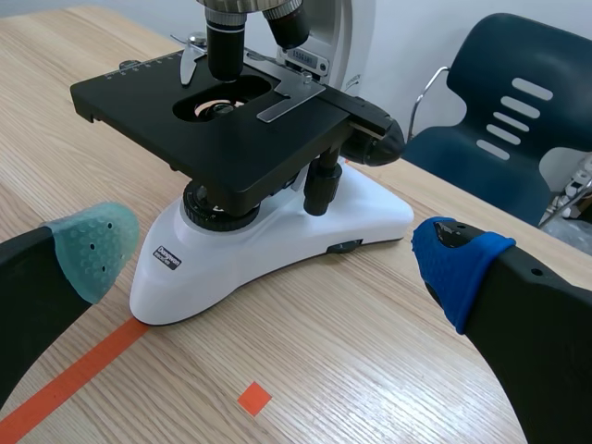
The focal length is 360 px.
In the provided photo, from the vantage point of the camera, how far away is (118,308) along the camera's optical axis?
312 millimetres

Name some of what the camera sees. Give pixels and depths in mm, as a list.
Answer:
- stage knob (319, 190): 290 mm

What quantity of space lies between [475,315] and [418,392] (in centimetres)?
24.9

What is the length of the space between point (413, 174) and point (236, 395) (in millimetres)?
376

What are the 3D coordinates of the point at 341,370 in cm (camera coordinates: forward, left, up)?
(30.7, -3.4, -12.8)

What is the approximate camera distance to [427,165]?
1.122 m

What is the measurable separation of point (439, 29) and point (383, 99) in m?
0.262

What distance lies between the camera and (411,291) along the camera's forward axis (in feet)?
1.232

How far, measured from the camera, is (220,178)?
0.183 metres

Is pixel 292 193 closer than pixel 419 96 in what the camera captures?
Yes

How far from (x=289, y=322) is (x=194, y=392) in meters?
0.097

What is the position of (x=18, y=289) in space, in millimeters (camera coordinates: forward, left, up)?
(76, 60, -15)

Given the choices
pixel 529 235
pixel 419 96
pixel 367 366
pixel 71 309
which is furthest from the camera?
pixel 419 96

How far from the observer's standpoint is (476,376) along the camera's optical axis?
32.1 cm

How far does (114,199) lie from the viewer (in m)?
0.397

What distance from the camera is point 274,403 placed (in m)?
0.280

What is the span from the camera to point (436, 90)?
111.8cm

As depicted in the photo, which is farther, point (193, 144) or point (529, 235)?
point (529, 235)
